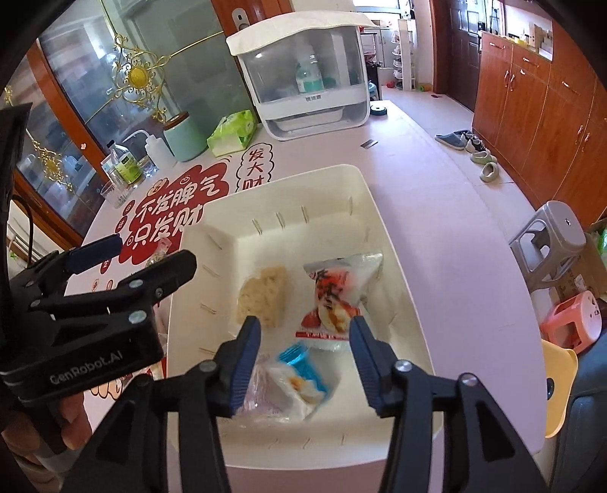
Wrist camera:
The binned packets seen at (x=336, y=296) lie at roughly 217 mm from the camera.
For the spot at (x=258, y=311) versus the spot at (x=469, y=108), closer to the camera is the spot at (x=258, y=311).
Relative to the camera, the spot at (x=427, y=267) sits at a depth of 267 mm.
The camera depth at the spot at (x=450, y=162) is 351 mm.
The nearer to the camera, of the spot at (x=131, y=356) and the spot at (x=503, y=261), is the spot at (x=131, y=356).
The range from the camera to the spot at (x=373, y=184) is 359 mm.
